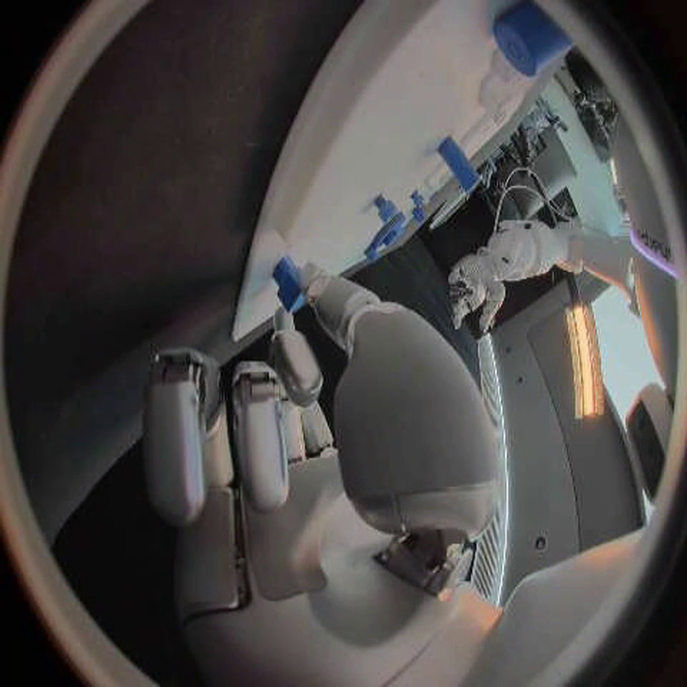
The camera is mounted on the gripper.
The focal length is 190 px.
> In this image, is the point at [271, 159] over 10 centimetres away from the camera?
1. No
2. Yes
1.
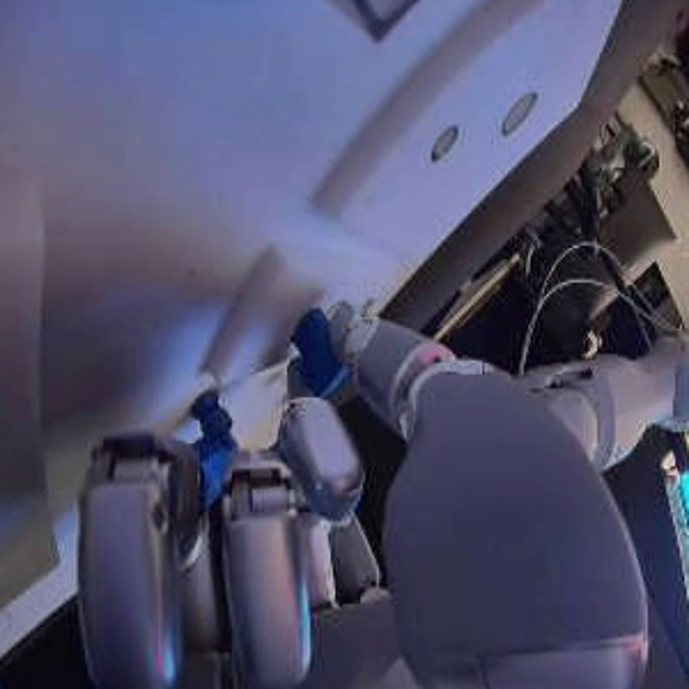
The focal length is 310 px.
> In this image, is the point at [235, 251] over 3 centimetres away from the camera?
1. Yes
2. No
1.
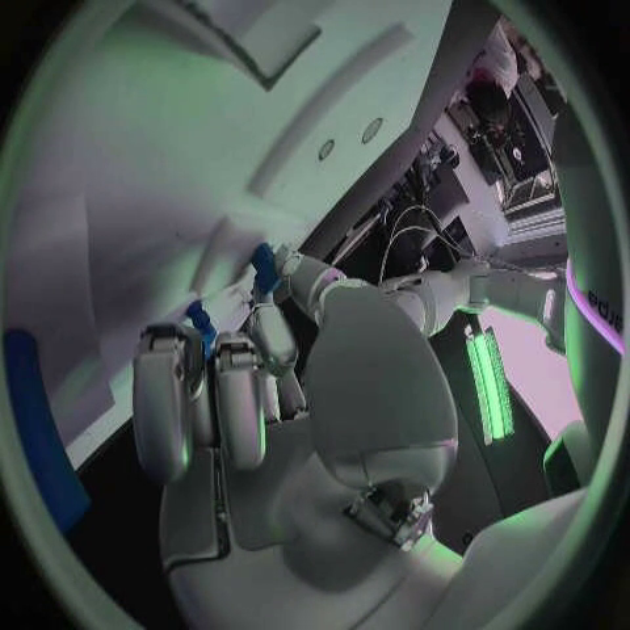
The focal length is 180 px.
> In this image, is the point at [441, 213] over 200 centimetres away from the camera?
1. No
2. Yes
1.
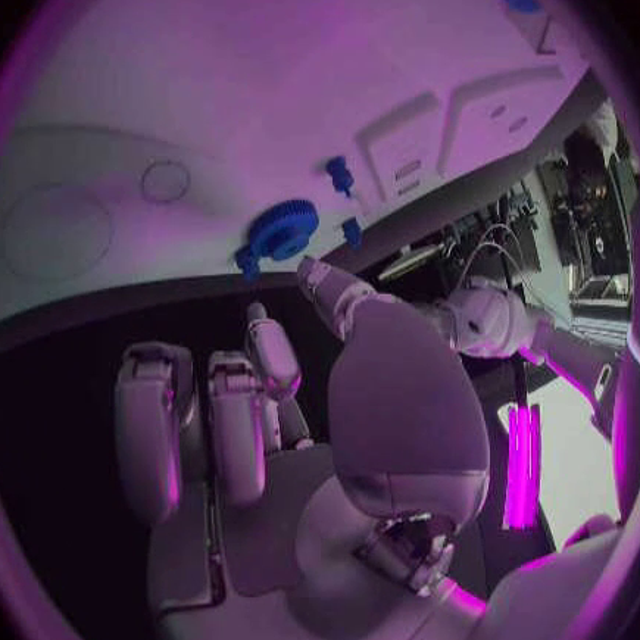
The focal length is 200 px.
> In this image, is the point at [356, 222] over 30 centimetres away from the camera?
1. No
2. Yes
1.
